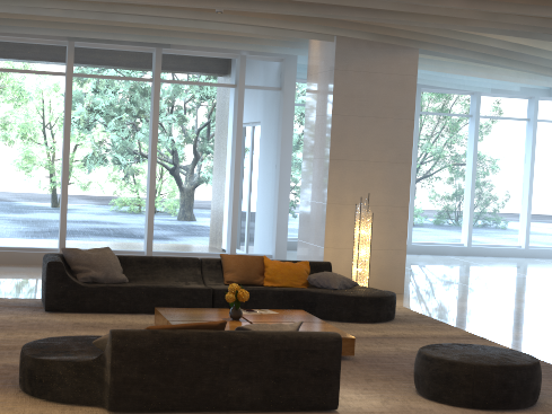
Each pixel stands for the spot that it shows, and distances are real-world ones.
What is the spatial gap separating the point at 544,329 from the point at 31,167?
8.16 metres

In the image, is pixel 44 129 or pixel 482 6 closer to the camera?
pixel 482 6

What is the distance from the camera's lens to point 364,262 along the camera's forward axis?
13.1 m

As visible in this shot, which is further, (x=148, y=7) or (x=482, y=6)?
(x=148, y=7)

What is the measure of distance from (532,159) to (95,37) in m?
11.0

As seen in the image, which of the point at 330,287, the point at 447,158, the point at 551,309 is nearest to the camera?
the point at 330,287

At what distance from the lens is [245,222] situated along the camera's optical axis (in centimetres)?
1657

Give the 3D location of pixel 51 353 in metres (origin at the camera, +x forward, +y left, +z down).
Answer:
(7.23, 1.64, 1.07)

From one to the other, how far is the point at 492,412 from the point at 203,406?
2.21 meters

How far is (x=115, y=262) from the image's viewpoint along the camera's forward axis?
11.6 meters

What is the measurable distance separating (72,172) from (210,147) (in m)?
2.27

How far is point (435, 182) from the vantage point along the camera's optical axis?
2167 cm

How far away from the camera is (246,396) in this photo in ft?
23.0

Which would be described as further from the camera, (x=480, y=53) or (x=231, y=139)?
(x=231, y=139)

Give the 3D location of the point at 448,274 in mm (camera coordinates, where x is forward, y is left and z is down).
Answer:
(17552, -2990, 1177)

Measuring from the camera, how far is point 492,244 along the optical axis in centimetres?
2213

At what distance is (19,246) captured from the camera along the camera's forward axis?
1558cm

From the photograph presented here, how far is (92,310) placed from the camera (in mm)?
10973

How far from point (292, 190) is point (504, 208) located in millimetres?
4831

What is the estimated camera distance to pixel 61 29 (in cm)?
1477

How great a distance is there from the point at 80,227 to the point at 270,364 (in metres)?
9.33

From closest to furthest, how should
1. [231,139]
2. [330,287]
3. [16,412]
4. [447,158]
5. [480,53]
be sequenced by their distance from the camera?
[16,412], [330,287], [480,53], [231,139], [447,158]

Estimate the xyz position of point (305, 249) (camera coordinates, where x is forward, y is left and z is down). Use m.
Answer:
(14.96, -0.43, 0.64)
